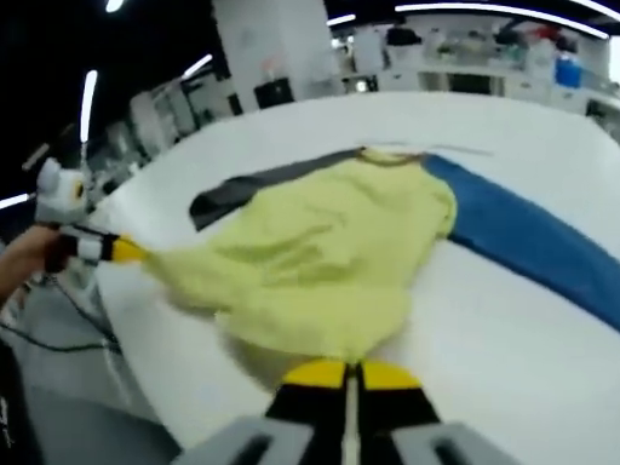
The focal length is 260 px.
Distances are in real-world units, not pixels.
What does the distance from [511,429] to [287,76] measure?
298.7cm

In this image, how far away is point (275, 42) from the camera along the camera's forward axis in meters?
2.207

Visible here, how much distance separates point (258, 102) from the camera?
2.597 meters

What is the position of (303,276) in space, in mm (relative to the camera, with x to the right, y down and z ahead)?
(-7, 41, 233)

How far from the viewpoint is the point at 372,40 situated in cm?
183.5

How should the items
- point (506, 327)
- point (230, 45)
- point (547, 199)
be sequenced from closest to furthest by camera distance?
point (506, 327) → point (547, 199) → point (230, 45)

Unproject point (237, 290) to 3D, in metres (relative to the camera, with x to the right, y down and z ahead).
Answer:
(-0.074, 0.057, 0.247)

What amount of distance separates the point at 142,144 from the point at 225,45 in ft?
10.967

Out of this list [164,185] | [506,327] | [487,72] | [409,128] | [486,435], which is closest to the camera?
[486,435]

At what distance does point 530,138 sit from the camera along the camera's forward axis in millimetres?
371

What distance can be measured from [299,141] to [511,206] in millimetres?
527

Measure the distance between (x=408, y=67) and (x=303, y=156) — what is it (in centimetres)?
212.2

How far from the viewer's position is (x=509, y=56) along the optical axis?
2956 mm

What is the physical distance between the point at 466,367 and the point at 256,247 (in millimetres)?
235

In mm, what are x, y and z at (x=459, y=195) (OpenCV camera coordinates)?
(190, -50, 284)

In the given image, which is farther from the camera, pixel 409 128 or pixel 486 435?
pixel 409 128

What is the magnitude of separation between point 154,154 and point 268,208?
584.6 centimetres

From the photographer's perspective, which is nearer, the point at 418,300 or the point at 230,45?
the point at 418,300

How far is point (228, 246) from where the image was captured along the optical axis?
29.0 cm

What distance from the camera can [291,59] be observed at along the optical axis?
232.2 cm

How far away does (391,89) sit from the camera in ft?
6.608

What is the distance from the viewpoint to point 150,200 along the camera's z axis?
0.699 metres

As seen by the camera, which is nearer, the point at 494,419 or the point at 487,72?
the point at 494,419
